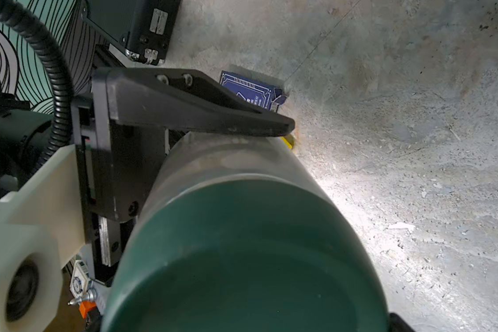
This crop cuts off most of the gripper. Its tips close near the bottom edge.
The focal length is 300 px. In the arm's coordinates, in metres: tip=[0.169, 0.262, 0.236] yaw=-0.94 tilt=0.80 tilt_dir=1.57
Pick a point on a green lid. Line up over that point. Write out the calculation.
Green lid: at (246, 312)
Going straight down, the gripper lands at: (243, 330)
Error right in the picture ≈ 0.014 m
Error up in the picture ≈ 0.016 m
Picture right, in the arm's axes = (cos(yaw), sin(yaw)) = (cos(-0.94), sin(-0.94)) = (0.590, -0.808)
Picture up, in the arm's axes = (-sin(yaw), cos(yaw)) = (0.808, 0.590)
Move = error right × picture right + error up × picture up = 0.014 × (0.590, -0.808) + 0.016 × (0.808, 0.590) = (0.021, -0.002) m
Goal = tip + move = (0.169, 0.262) + (0.021, -0.002) = (0.190, 0.260) m
Distance to move = √(0.021² + (-0.002)²) = 0.021 m
Lined up to begin with (within 0.02 m)? 0.021 ≥ 0.02, so no
